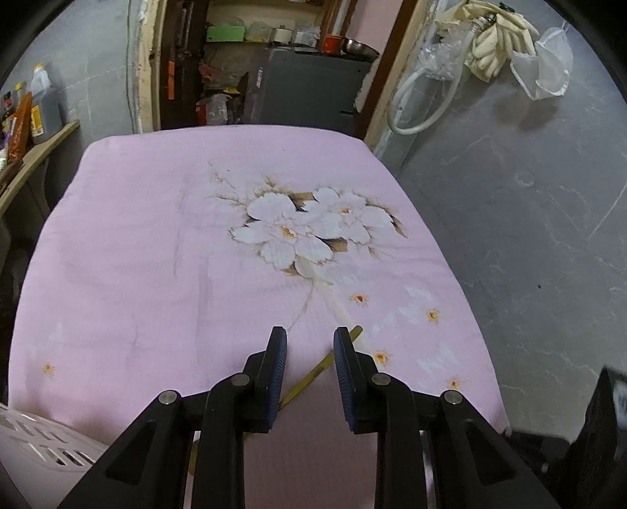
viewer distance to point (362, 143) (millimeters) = 374
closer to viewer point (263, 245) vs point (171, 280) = point (171, 280)
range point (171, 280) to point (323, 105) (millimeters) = 1030
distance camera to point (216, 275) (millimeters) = 179
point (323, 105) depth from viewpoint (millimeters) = 868
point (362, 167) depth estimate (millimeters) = 326
